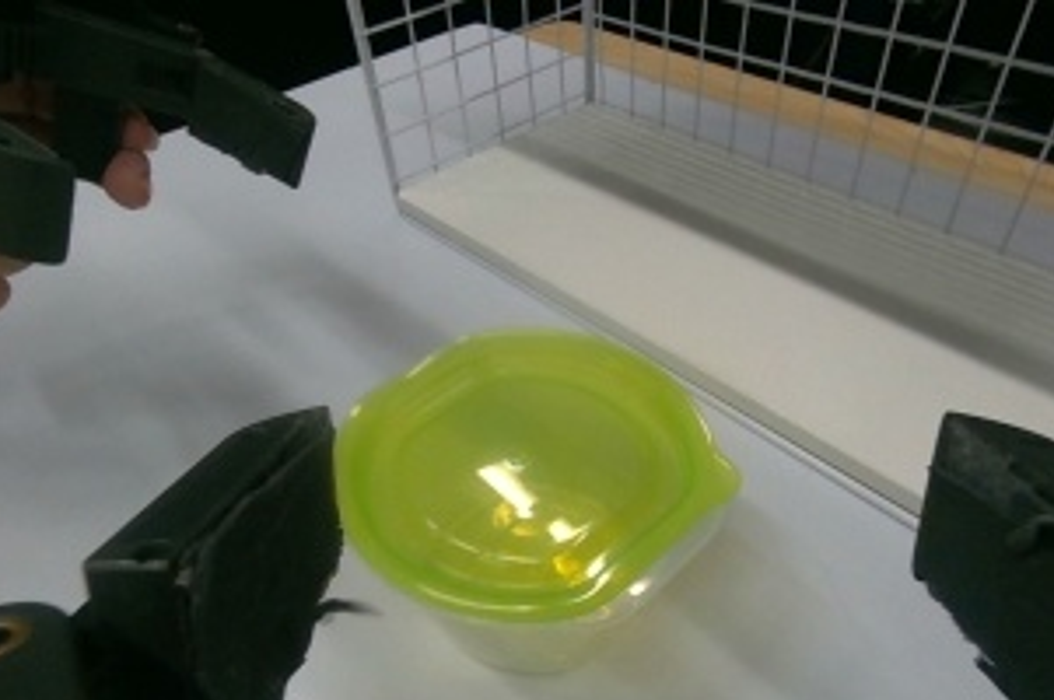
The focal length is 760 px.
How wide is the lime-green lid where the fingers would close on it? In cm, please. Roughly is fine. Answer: 10
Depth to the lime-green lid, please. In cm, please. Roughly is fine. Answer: 21
